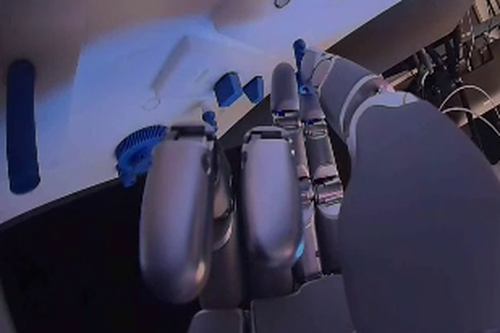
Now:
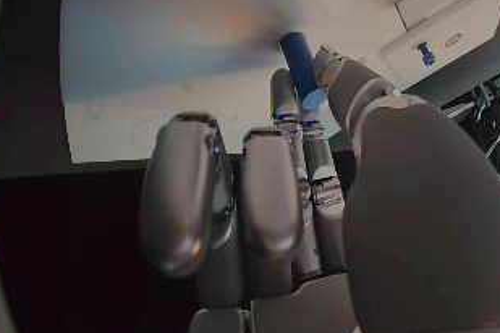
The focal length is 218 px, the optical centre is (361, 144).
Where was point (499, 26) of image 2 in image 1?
out of view
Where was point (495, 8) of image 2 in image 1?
out of view
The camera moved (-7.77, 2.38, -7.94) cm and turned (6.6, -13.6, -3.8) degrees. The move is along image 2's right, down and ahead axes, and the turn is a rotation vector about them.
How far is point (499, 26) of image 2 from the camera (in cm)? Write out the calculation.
In image 1: out of view, so can't triangulate
Depth ≈ 28.4 cm
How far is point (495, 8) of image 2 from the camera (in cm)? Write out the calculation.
In image 1: out of view, so can't triangulate
Depth ≈ 22.1 cm
